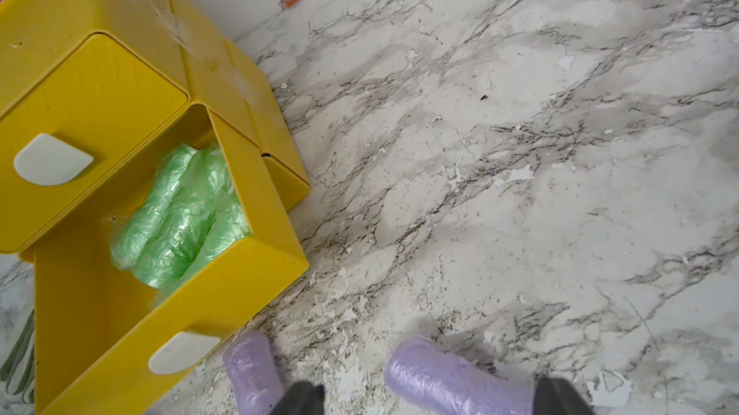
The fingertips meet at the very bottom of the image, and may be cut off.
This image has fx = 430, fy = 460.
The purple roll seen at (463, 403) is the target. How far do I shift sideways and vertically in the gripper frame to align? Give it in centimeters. Move the gripper 2.8 centimeters right and 15.3 centimeters down.
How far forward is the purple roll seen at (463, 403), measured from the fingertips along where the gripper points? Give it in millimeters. I'd say 112 millimeters.
